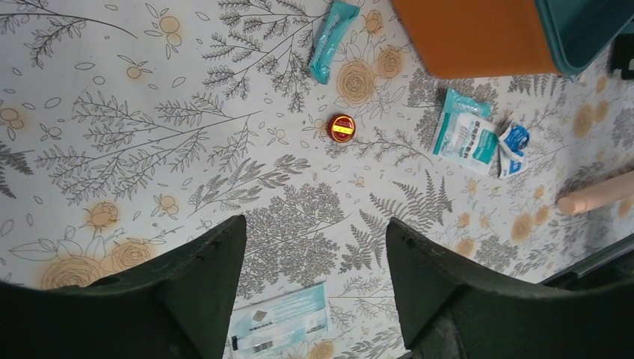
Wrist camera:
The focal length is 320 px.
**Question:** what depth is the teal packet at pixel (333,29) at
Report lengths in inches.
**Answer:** 10.5

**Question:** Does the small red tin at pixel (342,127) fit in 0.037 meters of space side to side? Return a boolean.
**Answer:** true

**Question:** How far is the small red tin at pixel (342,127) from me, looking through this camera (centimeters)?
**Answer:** 29.1

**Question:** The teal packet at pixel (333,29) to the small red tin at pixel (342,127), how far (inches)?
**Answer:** 3.2

